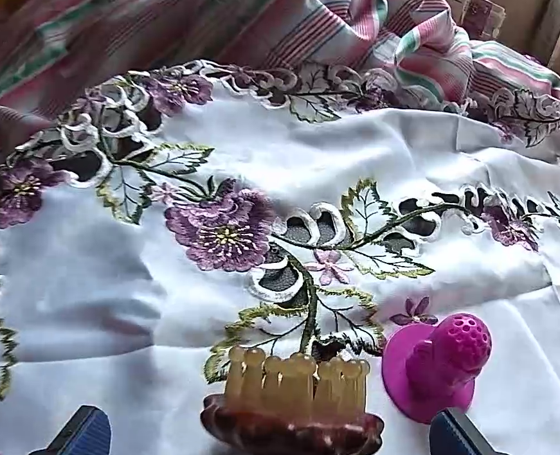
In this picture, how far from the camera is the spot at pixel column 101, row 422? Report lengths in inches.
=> Estimated at 4 in.
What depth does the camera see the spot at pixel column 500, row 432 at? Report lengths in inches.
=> 6 in or so.
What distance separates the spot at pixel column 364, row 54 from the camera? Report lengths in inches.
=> Close to 15 in.
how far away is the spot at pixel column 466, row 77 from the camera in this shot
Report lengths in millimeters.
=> Somewhere near 374 mm.
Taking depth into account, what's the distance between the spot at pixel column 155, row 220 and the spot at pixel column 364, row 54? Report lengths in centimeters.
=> My estimate is 29 cm.
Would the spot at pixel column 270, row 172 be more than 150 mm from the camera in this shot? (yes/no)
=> Yes.
